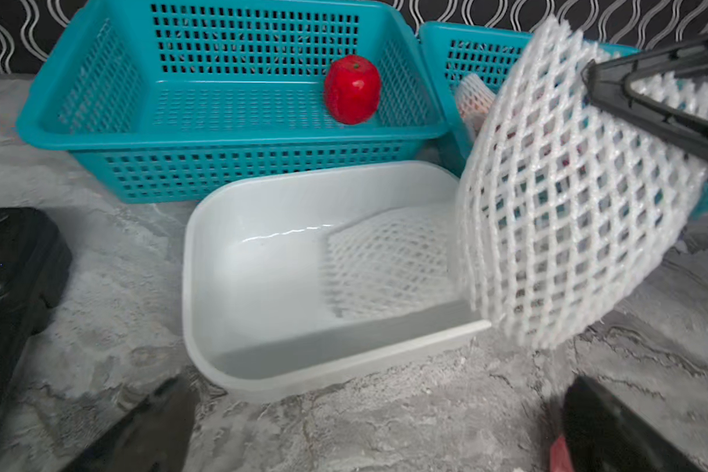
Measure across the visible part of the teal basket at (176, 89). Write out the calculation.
Physical span ≈ 34.3 cm
Edge pixels: (30, 94), (437, 94)
Span in pixels = 437 − 30 = 407 px
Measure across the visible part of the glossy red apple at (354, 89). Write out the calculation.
Physical span ≈ 6.9 cm
Edge pixels: (324, 89), (380, 89)
Span in pixels = 380 − 324 = 56 px
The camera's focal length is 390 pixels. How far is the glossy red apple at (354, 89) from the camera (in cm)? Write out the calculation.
Depth = focal length × physical span / span in pixels = 390 × 6.9 / 56 = 48.1 cm
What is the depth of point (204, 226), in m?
0.31
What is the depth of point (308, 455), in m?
0.27
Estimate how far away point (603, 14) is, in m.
0.63
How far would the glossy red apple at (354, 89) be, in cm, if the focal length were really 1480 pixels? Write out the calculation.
Depth = focal length × physical span / span in pixels = 1480 × 6.9 / 56 = 182.4 cm
